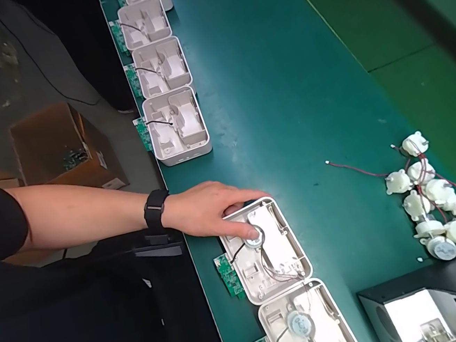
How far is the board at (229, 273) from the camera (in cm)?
35.5
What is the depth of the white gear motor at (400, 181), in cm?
38.8
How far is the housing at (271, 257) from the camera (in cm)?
36.9
